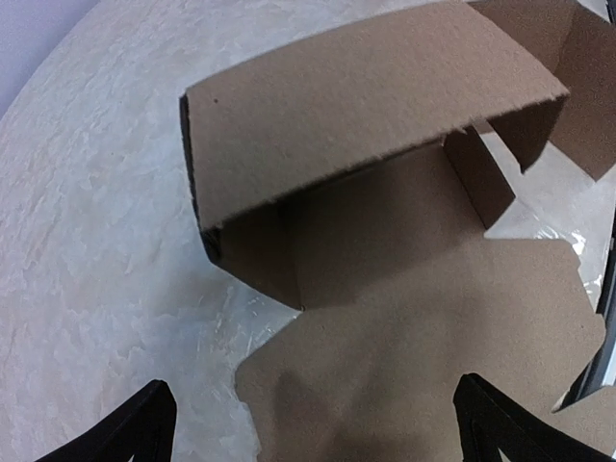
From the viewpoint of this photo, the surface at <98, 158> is 24.8 cm away.
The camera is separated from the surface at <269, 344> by 17.0 cm.
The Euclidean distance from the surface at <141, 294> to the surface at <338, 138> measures 17.4 cm.
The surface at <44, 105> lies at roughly 31.6 cm from the camera.
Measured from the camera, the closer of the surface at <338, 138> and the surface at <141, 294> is the surface at <338, 138>.
